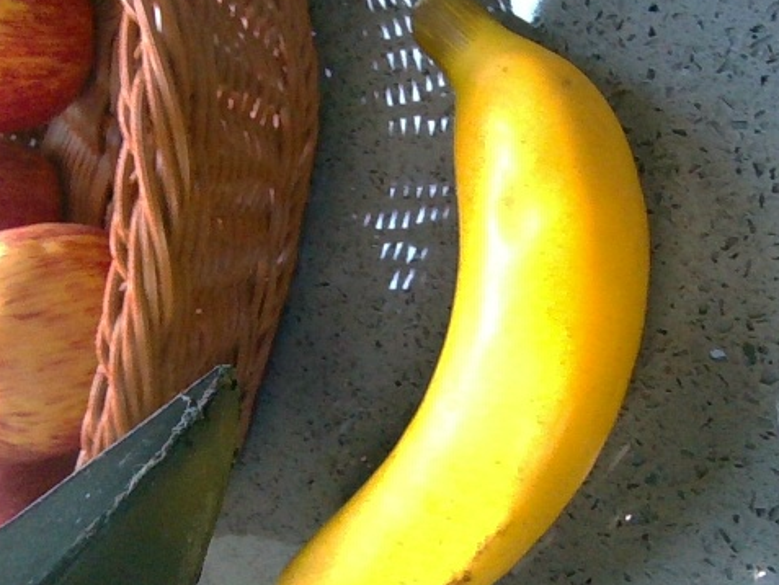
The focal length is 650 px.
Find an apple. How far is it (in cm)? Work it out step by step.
Pixel: (18, 296)
Edge pixels: (22, 227), (22, 459)
Span in the image = 459 - 227 = 232 px
Real span ~ 6.6 cm
Depth = focal length * real span / span in the image = 650 * 6.6 / 232 = 18.5 cm
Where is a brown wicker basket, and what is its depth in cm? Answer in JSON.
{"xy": [182, 149], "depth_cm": 13.2}
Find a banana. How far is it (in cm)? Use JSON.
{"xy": [505, 438], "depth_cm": 12.7}
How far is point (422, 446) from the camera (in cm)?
13.9
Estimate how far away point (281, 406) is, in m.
0.220
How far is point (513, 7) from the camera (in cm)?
16.2
